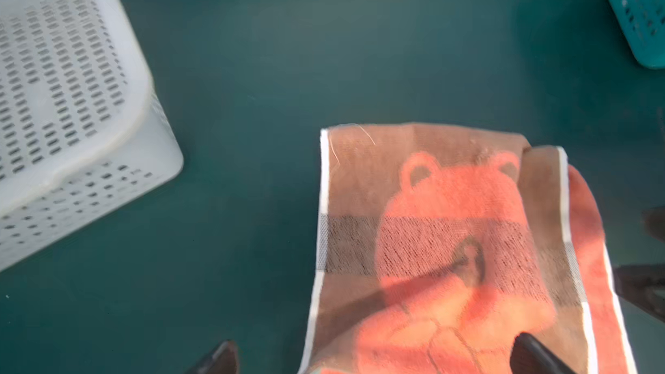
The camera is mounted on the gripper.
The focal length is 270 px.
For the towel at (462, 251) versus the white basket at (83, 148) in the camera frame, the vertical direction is down.
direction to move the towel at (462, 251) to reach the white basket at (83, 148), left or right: left
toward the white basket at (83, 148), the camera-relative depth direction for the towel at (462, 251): closer
